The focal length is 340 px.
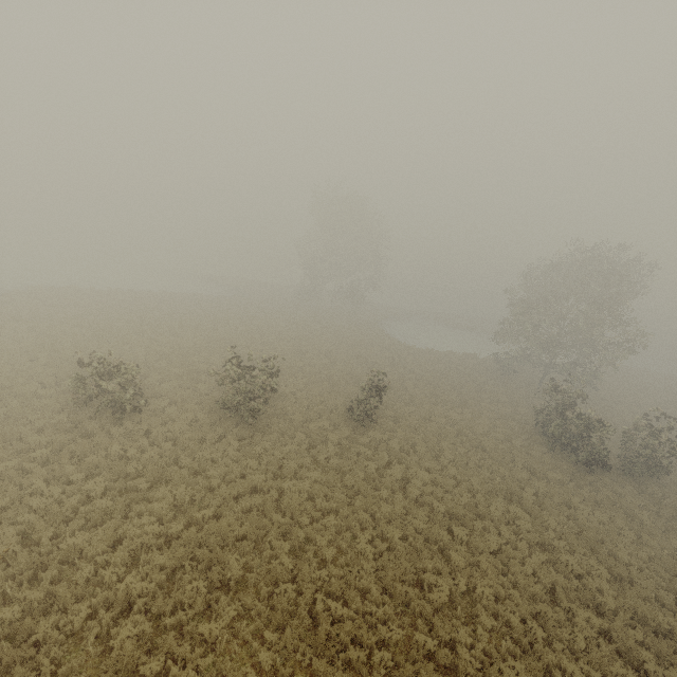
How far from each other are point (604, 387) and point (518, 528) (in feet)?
114

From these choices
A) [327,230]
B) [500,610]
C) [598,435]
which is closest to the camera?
[500,610]

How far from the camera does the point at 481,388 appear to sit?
30891 mm

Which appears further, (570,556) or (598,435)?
(598,435)

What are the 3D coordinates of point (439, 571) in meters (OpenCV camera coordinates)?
(3.41, 7.88, 11.43)

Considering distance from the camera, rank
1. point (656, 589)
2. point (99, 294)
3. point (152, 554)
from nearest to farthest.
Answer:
point (152, 554), point (656, 589), point (99, 294)

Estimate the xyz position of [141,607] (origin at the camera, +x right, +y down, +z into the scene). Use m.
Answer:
(-4.89, 6.68, 8.40)

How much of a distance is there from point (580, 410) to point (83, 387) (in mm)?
26434

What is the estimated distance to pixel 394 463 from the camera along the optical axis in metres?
16.6

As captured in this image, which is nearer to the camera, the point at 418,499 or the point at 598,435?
the point at 418,499

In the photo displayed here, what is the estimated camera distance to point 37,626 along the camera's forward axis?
7.44 m

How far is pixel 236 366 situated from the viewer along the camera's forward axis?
16.3 meters

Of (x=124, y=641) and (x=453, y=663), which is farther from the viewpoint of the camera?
(x=453, y=663)

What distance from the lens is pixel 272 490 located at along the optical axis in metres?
12.9

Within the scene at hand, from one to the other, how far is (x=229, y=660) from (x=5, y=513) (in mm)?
7706

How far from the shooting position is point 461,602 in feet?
33.5

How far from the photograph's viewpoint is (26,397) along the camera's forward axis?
1542 cm

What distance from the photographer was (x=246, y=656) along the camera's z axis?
8.12m

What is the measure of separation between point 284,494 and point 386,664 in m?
6.29
